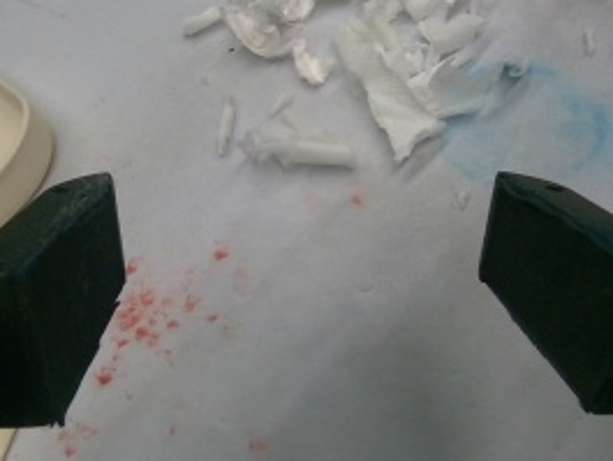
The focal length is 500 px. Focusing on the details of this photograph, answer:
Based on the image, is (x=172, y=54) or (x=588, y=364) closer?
(x=588, y=364)

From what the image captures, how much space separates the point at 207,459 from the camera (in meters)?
0.128

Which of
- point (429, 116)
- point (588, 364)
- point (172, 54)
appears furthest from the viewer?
point (172, 54)

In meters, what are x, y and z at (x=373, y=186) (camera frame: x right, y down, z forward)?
(0.020, -0.013, 0.156)

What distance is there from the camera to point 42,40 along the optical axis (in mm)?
260

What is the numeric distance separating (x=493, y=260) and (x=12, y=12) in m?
0.309

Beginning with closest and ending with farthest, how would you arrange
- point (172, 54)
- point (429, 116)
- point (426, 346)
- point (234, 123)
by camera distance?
1. point (426, 346)
2. point (429, 116)
3. point (234, 123)
4. point (172, 54)

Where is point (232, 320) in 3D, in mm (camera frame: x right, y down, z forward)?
(-22, 26, 146)

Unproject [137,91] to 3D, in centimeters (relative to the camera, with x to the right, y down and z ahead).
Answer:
(-7.3, -6.0, 21.3)

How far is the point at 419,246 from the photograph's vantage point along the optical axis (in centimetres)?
14.2

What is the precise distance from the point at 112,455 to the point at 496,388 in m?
0.102

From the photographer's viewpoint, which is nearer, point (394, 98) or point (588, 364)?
point (588, 364)

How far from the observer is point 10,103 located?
0.712 ft

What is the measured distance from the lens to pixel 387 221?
149 mm

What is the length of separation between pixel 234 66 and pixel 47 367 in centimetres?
15.8

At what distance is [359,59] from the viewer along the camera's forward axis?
0.184m

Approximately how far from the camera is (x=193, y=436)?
0.431ft

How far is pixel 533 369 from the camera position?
0.391 ft

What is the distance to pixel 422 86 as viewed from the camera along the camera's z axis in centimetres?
17.0

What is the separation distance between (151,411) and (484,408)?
8.8 cm

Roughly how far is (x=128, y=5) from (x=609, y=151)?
0.740 ft

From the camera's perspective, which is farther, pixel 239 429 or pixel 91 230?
pixel 239 429

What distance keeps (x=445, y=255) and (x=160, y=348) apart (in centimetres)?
8.6
